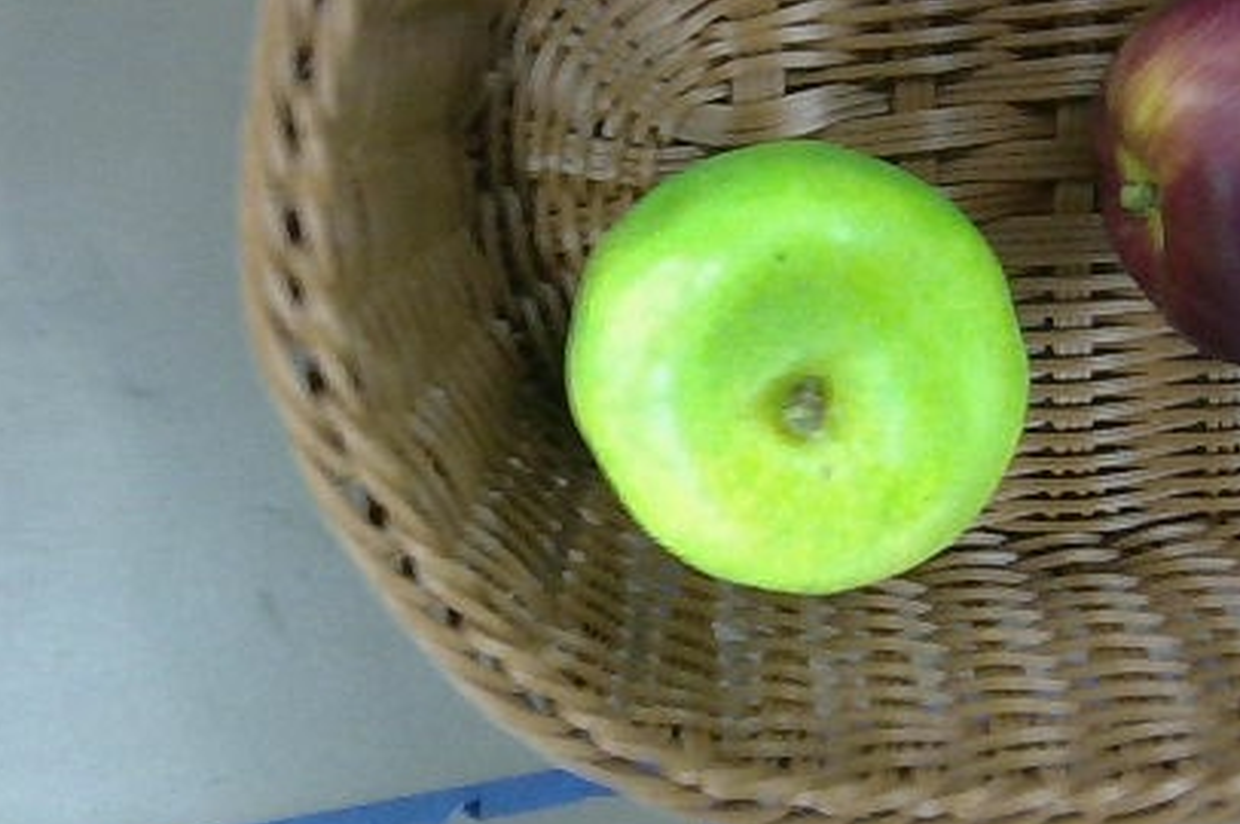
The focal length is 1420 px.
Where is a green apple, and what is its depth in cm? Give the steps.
Pixel: (795, 343)
Edge pixels: (699, 167), (902, 571)
Span in pixels = sqrt((902 - 699)^2 + (571 - 167)^2) = 452 px
Physical span ≈ 7.8 cm
Distance = focal length * physical span / span in pixels = 1420 * 7.8 / 452 = 24.5 cm
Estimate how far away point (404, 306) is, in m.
0.274
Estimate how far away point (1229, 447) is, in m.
0.314
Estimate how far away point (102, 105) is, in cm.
29.5
